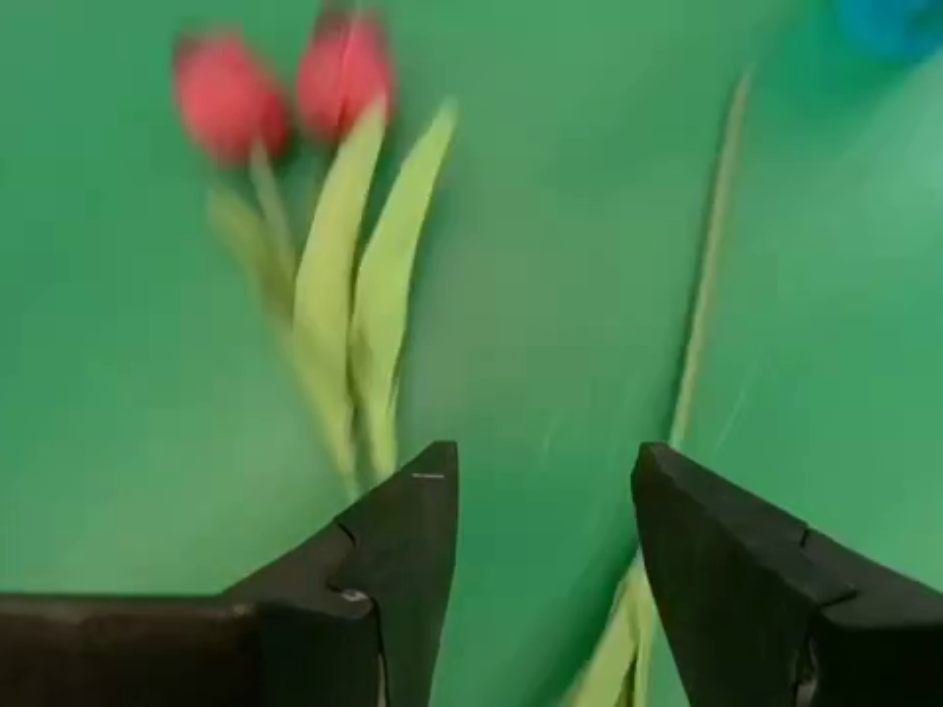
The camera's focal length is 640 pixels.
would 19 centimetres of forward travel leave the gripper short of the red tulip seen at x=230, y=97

No.

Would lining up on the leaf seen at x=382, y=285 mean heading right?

No.

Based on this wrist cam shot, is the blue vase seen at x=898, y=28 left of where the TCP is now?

No.

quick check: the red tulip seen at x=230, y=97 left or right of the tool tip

Left, as far as I can tell.

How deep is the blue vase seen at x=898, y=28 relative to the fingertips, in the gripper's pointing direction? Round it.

Approx. 18 centimetres.

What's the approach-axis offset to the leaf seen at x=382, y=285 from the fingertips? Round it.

I'd say 12 centimetres.

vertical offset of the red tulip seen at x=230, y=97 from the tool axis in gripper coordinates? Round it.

Move the gripper 7 centimetres up.

